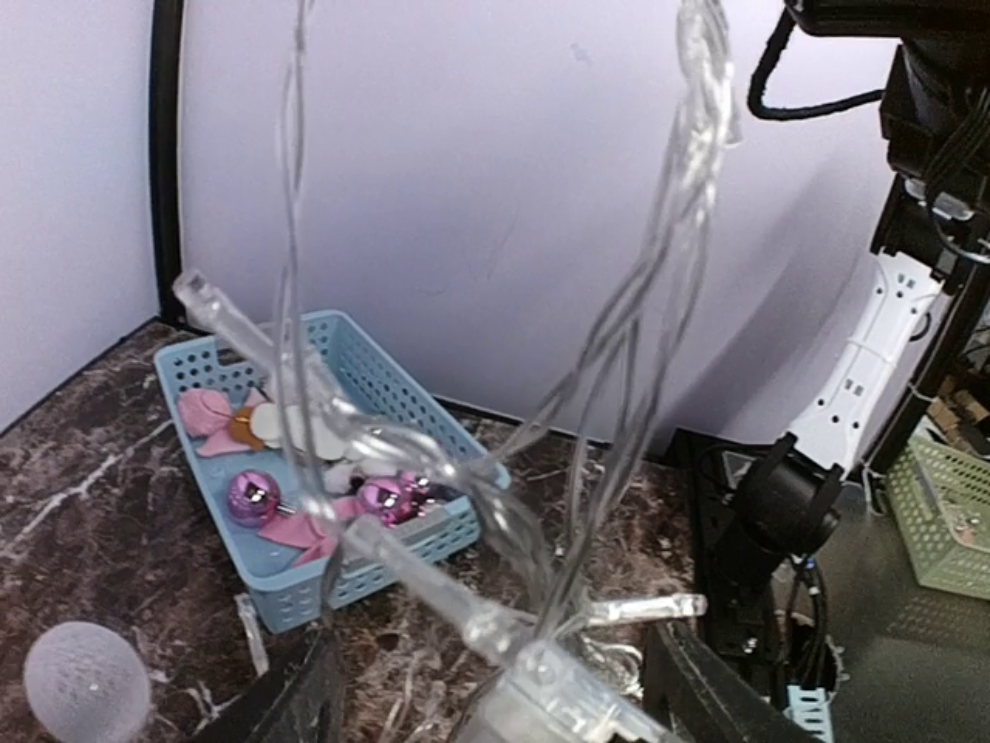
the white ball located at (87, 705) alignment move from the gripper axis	Left by 26.4 centimetres / down by 20.8 centimetres.
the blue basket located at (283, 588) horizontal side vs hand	Left.
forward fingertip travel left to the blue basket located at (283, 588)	14.2 centimetres.
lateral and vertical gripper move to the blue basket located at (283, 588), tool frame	Left by 12.0 centimetres / down by 14.3 centimetres.
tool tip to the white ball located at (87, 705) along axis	6.1 centimetres.
